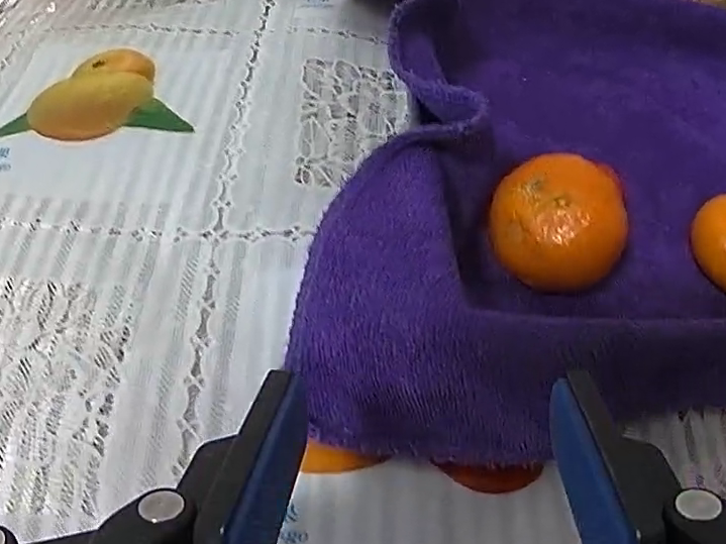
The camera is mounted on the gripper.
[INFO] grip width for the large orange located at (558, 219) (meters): 0.04
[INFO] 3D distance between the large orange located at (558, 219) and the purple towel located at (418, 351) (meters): 0.06
